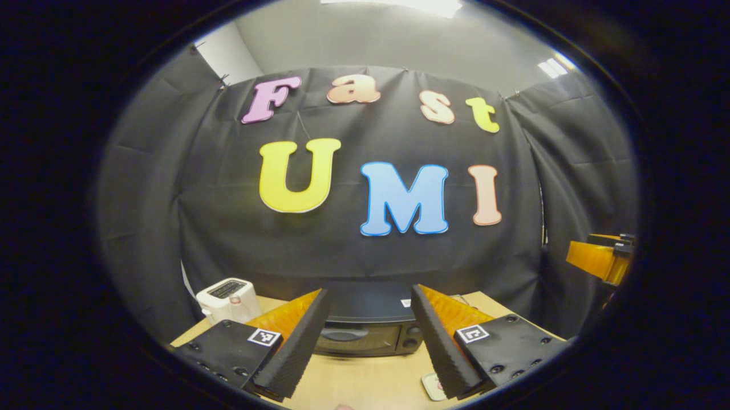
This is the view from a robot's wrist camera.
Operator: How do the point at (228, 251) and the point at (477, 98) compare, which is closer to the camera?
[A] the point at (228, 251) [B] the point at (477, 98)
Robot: [A]
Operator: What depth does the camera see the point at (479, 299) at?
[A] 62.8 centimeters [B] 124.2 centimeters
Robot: [A]
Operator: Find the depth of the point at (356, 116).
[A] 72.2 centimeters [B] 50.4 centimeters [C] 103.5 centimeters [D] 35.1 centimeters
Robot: [A]
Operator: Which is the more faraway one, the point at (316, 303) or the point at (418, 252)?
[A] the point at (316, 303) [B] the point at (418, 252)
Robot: [B]
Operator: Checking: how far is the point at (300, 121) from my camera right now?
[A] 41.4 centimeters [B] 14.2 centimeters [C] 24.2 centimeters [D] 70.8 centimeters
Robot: [D]
